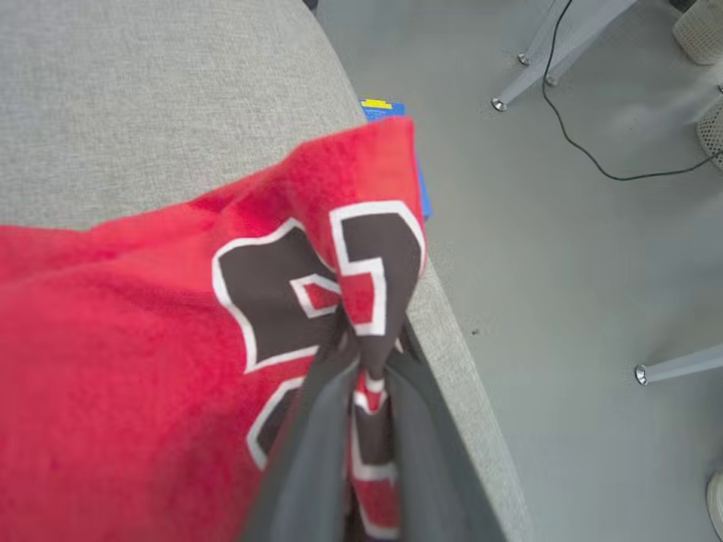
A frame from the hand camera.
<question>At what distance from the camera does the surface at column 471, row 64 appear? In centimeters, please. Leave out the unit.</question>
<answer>106.7</answer>
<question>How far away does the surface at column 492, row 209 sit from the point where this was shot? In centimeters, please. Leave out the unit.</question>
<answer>88.3</answer>
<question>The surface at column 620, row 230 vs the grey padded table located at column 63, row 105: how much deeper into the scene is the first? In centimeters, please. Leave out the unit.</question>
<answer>84.6</answer>
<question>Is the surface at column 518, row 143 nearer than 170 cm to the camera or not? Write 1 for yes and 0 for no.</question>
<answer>1</answer>
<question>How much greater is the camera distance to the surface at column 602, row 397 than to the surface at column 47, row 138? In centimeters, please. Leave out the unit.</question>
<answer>66.0</answer>
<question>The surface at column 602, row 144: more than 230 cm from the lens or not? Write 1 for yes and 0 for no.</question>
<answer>0</answer>
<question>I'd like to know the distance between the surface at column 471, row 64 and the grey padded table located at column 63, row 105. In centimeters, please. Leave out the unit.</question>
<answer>113.4</answer>
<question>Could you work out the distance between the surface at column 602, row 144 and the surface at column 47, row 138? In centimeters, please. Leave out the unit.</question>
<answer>133.3</answer>
